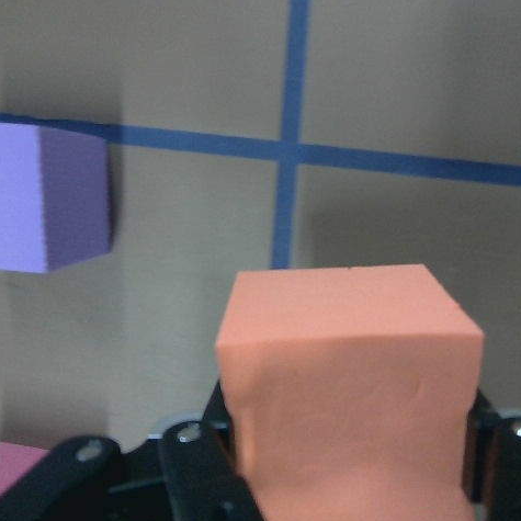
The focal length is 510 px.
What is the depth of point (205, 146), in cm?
26.1
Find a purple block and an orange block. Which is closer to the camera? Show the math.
Purple block: at (26, 187), depth ≈ 21.4 cm
Orange block: at (348, 365), depth ≈ 12.1 cm
Comparison: 12.1 < 21.4
Closer to the camera: orange block
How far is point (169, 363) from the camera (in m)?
0.277
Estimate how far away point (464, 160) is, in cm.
25.0
